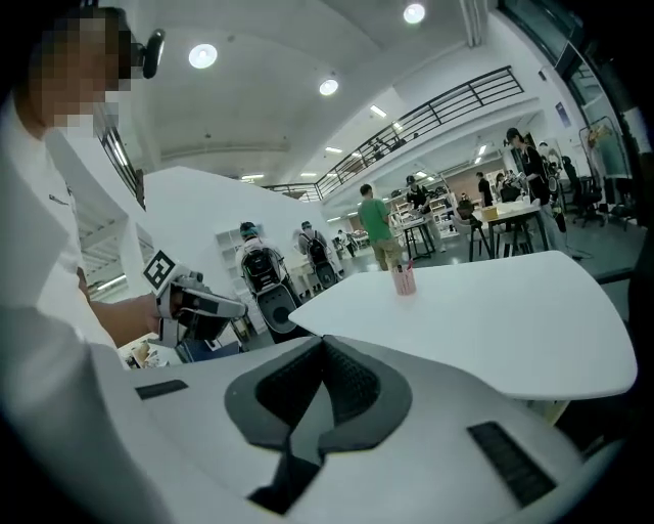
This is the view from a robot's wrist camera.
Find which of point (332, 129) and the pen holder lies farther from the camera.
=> Point (332, 129).
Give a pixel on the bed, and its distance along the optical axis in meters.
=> Can't see any bed.
